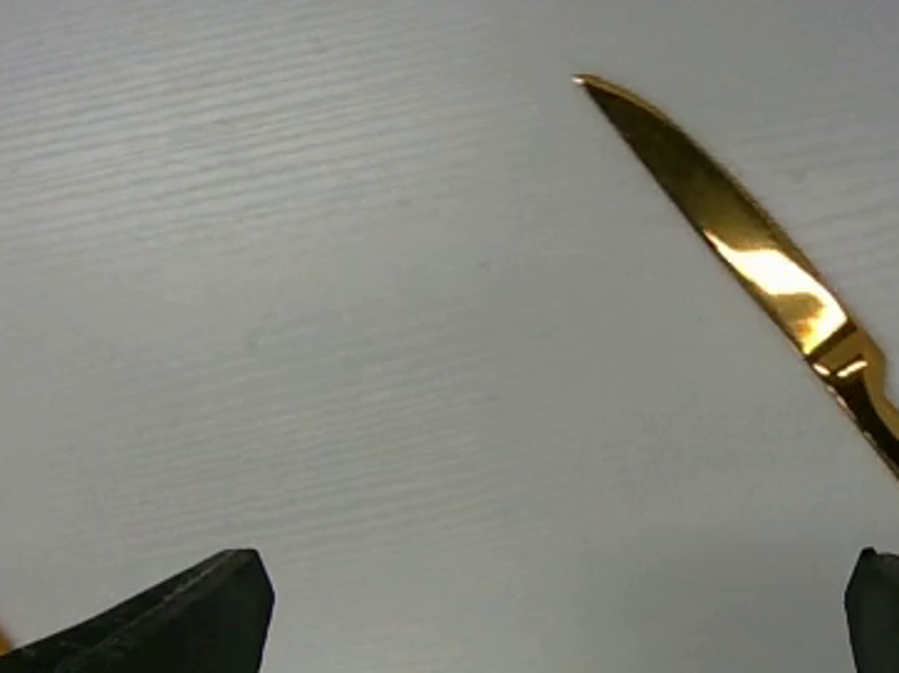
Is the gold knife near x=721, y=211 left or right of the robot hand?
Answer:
Right.
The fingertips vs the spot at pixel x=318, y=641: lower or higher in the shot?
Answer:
Higher.
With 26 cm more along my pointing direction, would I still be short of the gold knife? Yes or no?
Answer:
No.
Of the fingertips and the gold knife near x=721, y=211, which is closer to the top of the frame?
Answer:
The gold knife near x=721, y=211.
